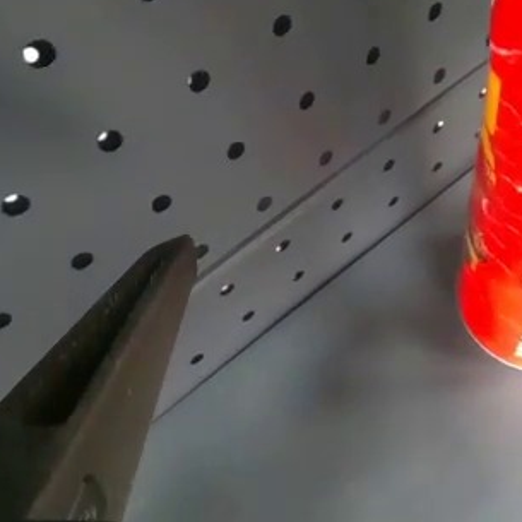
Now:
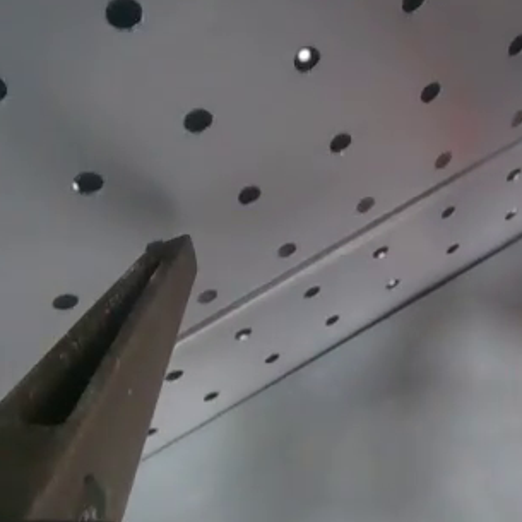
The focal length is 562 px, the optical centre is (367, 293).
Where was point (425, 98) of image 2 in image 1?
[303, 105]
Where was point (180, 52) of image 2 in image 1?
[92, 83]
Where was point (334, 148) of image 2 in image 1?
[231, 156]
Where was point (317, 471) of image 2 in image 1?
[253, 454]
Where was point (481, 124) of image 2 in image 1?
[353, 124]
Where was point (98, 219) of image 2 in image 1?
[26, 238]
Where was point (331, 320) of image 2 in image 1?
[246, 316]
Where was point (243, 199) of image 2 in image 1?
[156, 208]
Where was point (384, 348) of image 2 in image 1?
[298, 335]
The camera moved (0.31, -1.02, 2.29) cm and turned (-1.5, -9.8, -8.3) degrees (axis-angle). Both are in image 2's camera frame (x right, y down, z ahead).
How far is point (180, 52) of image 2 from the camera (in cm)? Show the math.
Same point in image 1: (92, 83)
Lens distortion: small
With the camera's turn undone = (92, 83) rotated by (1.5, 9.8, 8.3) degrees = (232, 50)
Disparity in x = 232 - 180 = 52 px
Pixels from centre = 232 - 367 = -135 px
Depth = (focal length * move right - pixels from centre * move ahead) / disparity = (562 * 0.31 - (-135) * 2.29) / 52 = (174.22 - (-309.15)) / 52 = 483.37 / 52 = 9.3 cm
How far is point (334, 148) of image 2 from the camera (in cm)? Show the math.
Same point in image 1: (231, 156)
Lens distortion: small
With the camera's turn undone = (231, 156) rotated by (1.5, 9.8, 8.3) degrees = (350, 133)
Disparity in x = 350 - 334 = 16 px
Pixels from centre = 350 - 367 = -17 px
Depth = (focal length * move right - pixels from centre * move ahead) / disparity = (562 * 0.31 - (-17) * 2.29) / 16 = (174.22 - (-38.93)) / 16 = 213.15 / 16 = 13.3 cm
